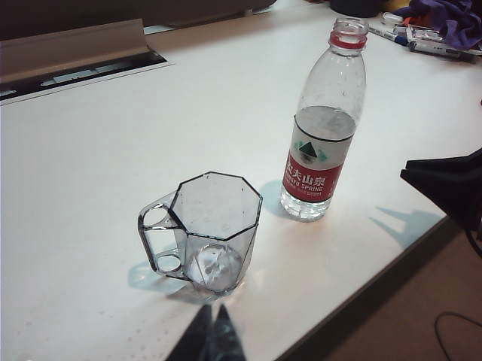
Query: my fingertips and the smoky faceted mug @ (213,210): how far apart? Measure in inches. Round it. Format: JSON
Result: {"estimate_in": 10}
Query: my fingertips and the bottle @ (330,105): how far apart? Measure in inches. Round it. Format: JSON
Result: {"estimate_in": 10}
